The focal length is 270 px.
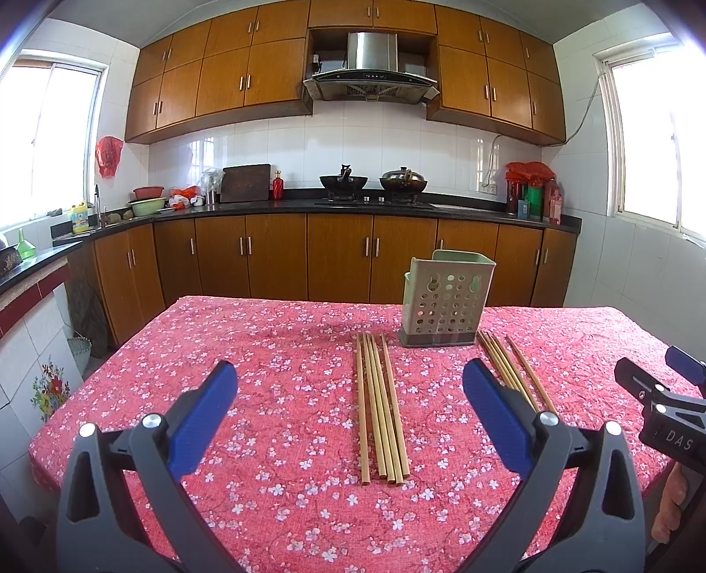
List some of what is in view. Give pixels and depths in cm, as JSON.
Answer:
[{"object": "perforated utensil holder", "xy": [446, 305], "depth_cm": 40.4}, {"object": "floral tablecloth", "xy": [274, 335], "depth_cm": 43.8}]

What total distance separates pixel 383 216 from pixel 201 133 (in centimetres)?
182.3

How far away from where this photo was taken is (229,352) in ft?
1.25

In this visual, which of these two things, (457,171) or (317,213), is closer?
(317,213)

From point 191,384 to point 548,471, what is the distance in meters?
0.38

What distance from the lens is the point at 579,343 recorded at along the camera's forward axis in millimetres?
411

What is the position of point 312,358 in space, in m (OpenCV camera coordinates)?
(-0.059, 0.106, 0.387)

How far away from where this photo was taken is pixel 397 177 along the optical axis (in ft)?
5.42

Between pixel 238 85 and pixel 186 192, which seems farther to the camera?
pixel 186 192

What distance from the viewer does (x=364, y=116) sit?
183.8cm

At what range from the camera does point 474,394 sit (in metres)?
0.10

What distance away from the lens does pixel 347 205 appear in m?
1.56

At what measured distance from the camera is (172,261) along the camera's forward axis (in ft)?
5.39

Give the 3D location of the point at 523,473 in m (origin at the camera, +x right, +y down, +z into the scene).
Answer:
(0.051, 0.056, 0.055)

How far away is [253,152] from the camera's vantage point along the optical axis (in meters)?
1.94

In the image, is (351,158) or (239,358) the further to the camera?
(351,158)

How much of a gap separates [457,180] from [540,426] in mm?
2281

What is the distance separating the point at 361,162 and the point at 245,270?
118.7cm
